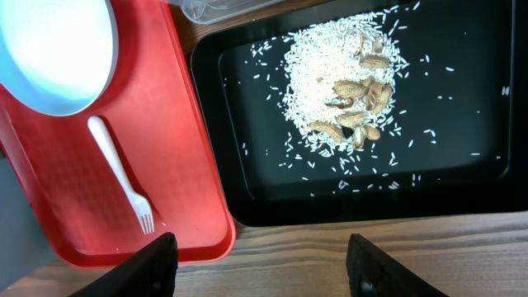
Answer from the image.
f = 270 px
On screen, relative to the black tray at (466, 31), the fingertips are lower.
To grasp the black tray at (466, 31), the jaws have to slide right.
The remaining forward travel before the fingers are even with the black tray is 16.3 cm.
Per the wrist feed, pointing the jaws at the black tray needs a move up.
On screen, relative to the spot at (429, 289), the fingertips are higher.
